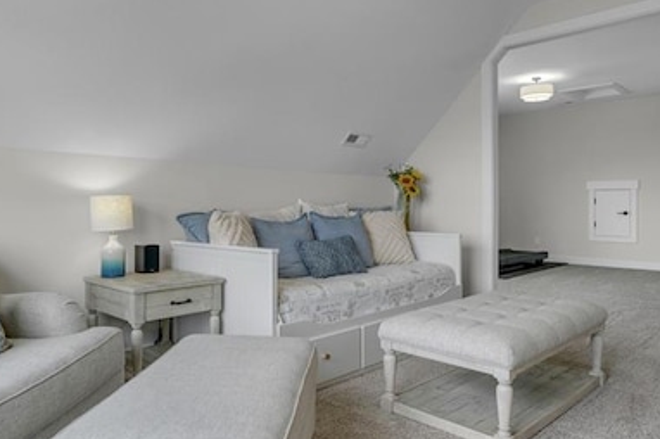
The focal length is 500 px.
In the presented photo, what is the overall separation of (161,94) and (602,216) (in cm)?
693

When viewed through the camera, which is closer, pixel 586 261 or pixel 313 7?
pixel 313 7

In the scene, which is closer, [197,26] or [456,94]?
[197,26]

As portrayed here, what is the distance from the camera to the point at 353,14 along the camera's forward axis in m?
3.06

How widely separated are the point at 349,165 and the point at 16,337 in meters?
2.96

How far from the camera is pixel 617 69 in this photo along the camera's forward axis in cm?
578

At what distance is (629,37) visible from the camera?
4658mm

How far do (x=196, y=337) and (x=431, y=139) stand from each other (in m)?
3.25

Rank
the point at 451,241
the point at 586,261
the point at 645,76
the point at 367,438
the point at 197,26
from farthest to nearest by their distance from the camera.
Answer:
1. the point at 586,261
2. the point at 645,76
3. the point at 451,241
4. the point at 197,26
5. the point at 367,438

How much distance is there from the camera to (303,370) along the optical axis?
1.67 meters

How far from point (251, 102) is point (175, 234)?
100 centimetres

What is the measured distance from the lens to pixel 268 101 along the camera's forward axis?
10.8ft

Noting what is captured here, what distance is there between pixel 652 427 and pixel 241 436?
1930mm

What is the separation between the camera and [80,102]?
252 cm

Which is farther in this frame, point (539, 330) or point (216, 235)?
point (216, 235)

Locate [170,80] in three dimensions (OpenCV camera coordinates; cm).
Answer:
(-90, -78, 272)

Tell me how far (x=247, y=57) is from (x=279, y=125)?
0.70 metres

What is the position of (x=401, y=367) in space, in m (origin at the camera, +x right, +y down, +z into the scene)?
(0.41, 0.85, 2.99)

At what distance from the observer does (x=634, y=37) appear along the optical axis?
4661mm

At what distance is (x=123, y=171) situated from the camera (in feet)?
9.74

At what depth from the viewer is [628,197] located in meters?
7.32

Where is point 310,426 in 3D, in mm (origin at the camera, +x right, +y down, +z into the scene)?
(-70, 678, 1689)

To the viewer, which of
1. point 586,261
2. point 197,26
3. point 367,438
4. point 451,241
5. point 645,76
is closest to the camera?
point 367,438
